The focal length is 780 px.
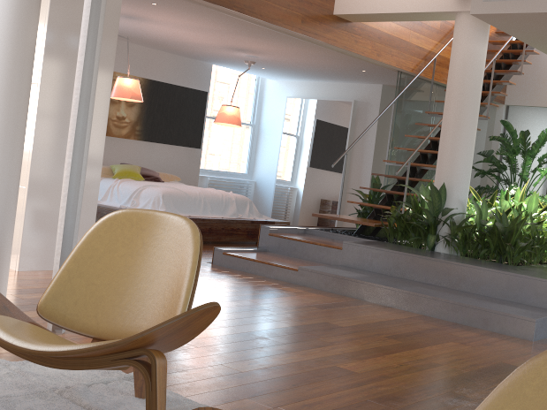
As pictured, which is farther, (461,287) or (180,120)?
(180,120)

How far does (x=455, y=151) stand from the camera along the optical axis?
703 centimetres

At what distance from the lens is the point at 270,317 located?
5.02 meters

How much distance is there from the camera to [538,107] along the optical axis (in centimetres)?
1097

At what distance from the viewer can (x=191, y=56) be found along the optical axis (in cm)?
1109

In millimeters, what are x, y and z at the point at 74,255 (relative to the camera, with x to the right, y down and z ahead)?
(-721, 184, 2921)

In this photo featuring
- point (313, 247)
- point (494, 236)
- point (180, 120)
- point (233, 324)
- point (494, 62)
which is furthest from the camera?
point (180, 120)

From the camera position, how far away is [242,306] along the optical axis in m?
5.31

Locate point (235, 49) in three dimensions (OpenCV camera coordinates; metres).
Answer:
(-0.47, -1.95, 9.88)

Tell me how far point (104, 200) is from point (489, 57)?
5.52 meters

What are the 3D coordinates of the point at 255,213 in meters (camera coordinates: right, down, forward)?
(-0.22, 0.10, 9.84)

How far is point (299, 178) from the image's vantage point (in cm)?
1217

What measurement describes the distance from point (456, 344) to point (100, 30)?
279cm

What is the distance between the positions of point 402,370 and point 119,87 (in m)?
5.37

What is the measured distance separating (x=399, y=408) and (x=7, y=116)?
8.34 feet

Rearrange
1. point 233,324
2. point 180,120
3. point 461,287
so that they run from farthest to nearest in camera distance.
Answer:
1. point 180,120
2. point 461,287
3. point 233,324

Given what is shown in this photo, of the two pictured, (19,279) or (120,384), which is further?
(19,279)

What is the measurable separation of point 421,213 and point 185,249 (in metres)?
4.70

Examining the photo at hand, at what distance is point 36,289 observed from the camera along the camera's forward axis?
5.09m

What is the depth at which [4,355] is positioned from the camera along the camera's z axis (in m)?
3.51

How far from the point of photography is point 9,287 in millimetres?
5046

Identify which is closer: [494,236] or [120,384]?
[120,384]

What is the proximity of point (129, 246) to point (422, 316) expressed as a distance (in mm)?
3259
